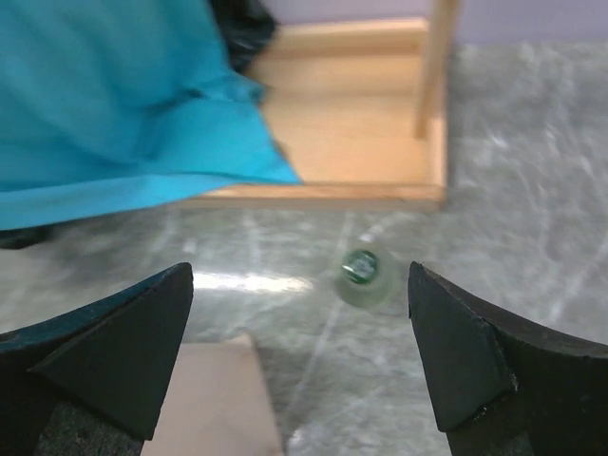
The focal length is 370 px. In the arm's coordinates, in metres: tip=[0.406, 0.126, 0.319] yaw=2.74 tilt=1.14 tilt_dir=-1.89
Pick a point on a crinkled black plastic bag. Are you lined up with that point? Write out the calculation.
Crinkled black plastic bag: pixel (248, 26)
Spot straight below the gripper: (346, 299)
Gap right in the picture ≈ -0.126 m
Gap up in the picture ≈ 0.357 m
Picture right, in the arm's axes = (cos(yaw), sin(yaw)) = (cos(2.74), sin(2.74)) = (-0.920, 0.391)
Picture up, in the arm's axes = (-sin(yaw), cos(yaw)) = (-0.391, -0.920)
Move = gap right × picture right + gap up × picture up = -0.126 × (-0.920, 0.391) + 0.357 × (-0.391, -0.920) = (-0.024, -0.378) m
New position = tip + move = (0.406, 0.126) + (-0.024, -0.378) = (0.382, -0.252) m
Length of the move = √((-0.024)² + (-0.378)²) = 0.379 m
Lined up (within 0.02 m)? 0.379 ≥ 0.02, so no
